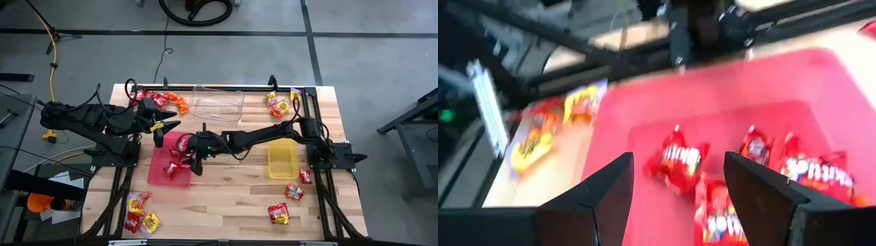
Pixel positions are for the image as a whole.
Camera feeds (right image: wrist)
the red tray near <713, 89> distance to camera: 10.7 in
the red tray near <713, 89> side relative to gripper (left/right): right
